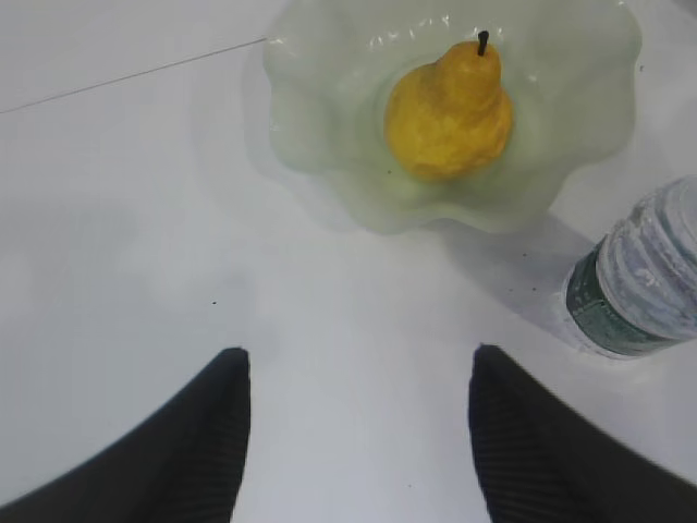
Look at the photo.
Input: Is the closest approach of the TCP's axis to the green plate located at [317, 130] within 50 mm?
Output: Yep
Input: Depth of the pear from the viewer? I need it in mm. A rough figure will do. Digits only.
Output: 287
Input: Tell me the along-axis distance from the gripper's tips to the green plate. I need it in mm. A rough figure will do. Digits only.
Output: 245
Input: Is the arm lined up on the pear, give or take 36 mm?
Output: Nope
